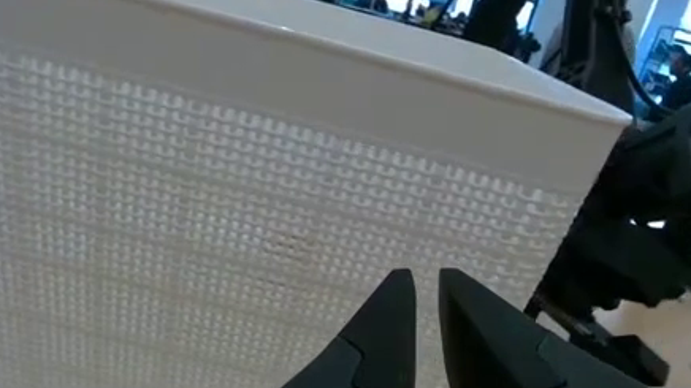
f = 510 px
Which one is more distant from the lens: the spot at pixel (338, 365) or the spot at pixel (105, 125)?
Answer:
That's the spot at pixel (105, 125).
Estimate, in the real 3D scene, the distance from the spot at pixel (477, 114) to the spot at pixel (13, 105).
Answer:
I get 13.1 cm.
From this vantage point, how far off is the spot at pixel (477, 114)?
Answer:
Depth: 13.6 cm.
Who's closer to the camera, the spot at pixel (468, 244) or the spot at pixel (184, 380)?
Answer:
The spot at pixel (468, 244) is nearer.
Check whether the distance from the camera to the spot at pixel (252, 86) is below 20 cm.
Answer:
Yes
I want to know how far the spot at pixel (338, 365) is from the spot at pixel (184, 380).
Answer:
Somewhere around 14.4 cm.
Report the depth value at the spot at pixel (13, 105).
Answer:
The depth is 15.1 cm.
